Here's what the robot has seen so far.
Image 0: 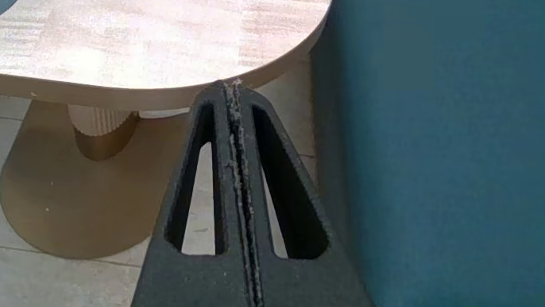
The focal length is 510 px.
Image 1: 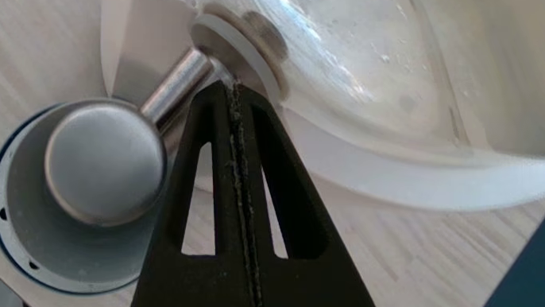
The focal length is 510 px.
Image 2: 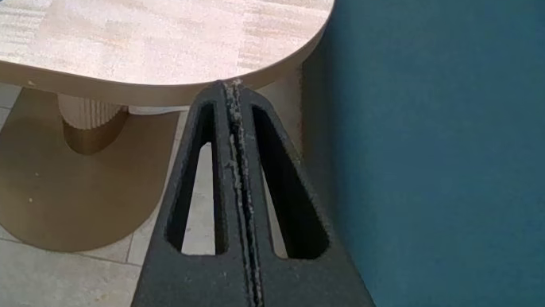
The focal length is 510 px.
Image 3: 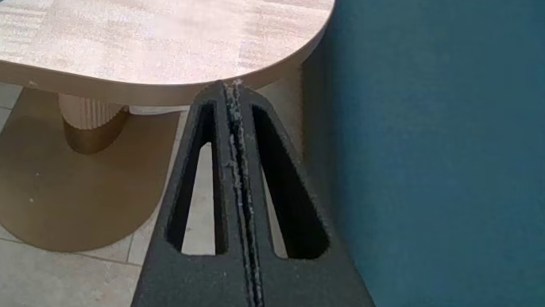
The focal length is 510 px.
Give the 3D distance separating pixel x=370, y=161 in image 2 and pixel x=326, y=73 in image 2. about 20.7 cm
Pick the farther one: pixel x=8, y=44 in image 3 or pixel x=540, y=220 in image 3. pixel x=540, y=220 in image 3
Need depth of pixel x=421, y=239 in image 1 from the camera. about 42.5 cm
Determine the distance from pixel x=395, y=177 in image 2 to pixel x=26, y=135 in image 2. about 80.3 cm
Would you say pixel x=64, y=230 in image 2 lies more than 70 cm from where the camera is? yes
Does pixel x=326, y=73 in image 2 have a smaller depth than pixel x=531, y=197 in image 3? no
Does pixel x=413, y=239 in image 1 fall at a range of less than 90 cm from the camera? yes
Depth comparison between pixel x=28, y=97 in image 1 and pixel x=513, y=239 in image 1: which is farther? pixel x=513, y=239 in image 1
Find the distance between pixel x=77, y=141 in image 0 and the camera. about 109.7 cm
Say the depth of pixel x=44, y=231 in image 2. about 95.3 cm
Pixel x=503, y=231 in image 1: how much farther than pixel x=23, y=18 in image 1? about 11.7 cm
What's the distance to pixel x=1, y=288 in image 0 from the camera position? about 89.0 cm
